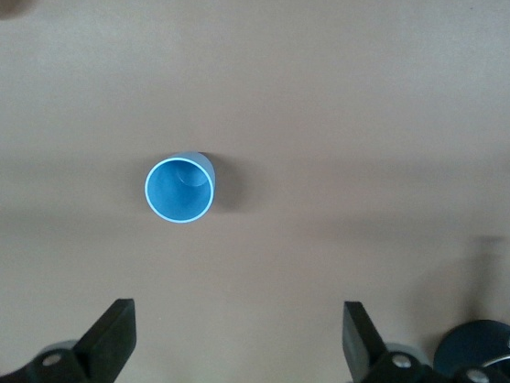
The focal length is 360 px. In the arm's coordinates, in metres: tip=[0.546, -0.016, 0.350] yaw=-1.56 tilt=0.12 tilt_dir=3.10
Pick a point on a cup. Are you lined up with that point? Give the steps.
Cup: pixel (181, 181)
Spot straight below the gripper: (257, 165)
Error right in the picture ≈ -0.108 m
Error up in the picture ≈ -0.020 m
Picture right, in the arm's axes = (cos(yaw), sin(yaw)) = (cos(-1.56), sin(-1.56)) = (0.011, -1.000)
Picture up, in the arm's axes = (-sin(yaw), cos(yaw)) = (1.000, 0.011)
Move = error right × picture right + error up × picture up = -0.108 × (0.011, -1.000) + (-0.020) × (1.000, 0.011) = (-0.021, 0.108) m
New position = tip + move = (0.546, -0.016) + (-0.021, 0.108) = (0.525, 0.092) m
Length of the move = √((-0.021)² + 0.108²) = 0.110 m
Lined up (within 0.02 m)? 0.110 ≥ 0.02, so no
